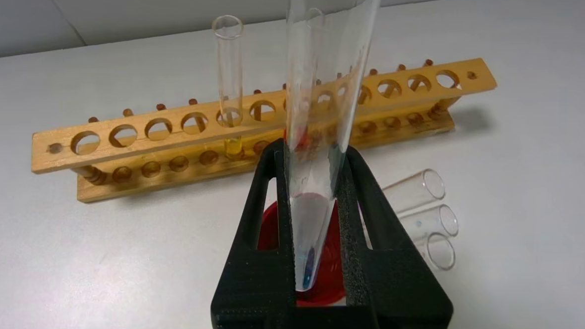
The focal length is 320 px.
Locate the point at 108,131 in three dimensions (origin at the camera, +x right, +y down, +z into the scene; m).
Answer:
(-0.154, -0.028, 0.262)

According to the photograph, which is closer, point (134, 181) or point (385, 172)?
point (134, 181)

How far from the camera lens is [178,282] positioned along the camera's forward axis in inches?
11.86

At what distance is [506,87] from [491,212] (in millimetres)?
183

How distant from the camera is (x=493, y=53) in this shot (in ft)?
1.479

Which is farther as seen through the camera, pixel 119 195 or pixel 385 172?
pixel 385 172

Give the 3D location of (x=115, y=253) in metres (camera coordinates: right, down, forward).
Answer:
(-0.174, 0.087, 0.308)

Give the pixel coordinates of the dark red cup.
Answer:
[328,279]

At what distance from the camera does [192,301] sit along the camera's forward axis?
29.6 cm

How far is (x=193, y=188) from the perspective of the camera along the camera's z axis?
1.115 ft

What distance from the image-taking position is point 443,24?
47.2cm

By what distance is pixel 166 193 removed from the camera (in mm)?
336

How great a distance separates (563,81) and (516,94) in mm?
74

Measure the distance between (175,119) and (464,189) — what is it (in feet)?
1.019

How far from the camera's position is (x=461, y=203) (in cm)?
35.2

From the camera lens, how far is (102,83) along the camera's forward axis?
0.390 meters

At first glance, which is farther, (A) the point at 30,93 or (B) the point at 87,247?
(A) the point at 30,93

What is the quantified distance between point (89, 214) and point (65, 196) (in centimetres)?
3.6
